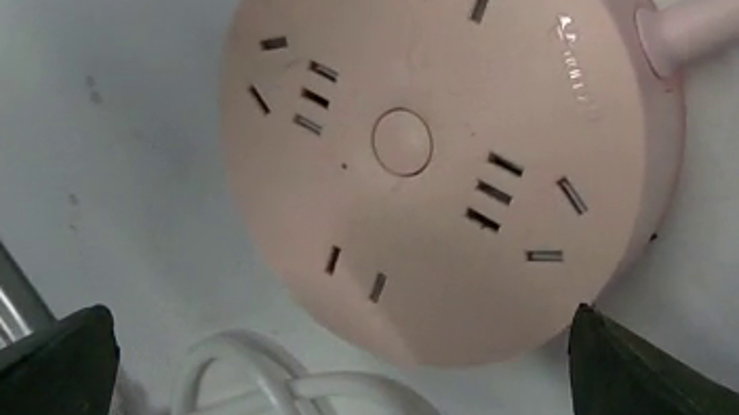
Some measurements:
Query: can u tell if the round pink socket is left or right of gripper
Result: It's right for the round pink socket.
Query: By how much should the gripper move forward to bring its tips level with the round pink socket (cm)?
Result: 3.6 cm ahead.
